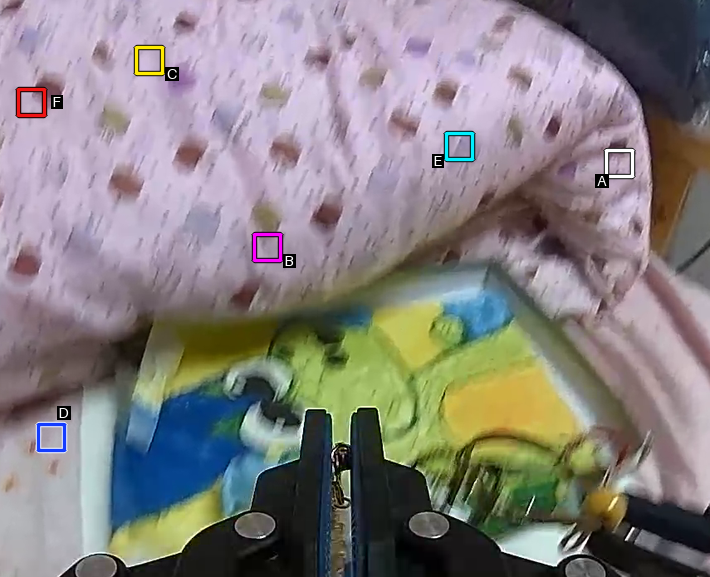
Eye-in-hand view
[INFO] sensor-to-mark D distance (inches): 12.0
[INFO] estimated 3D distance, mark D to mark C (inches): 10.6
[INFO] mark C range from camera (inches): 11.4
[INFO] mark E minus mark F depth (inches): 3.1
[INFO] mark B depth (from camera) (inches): 12.1
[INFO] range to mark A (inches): 16.4
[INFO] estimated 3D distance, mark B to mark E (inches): 5.7
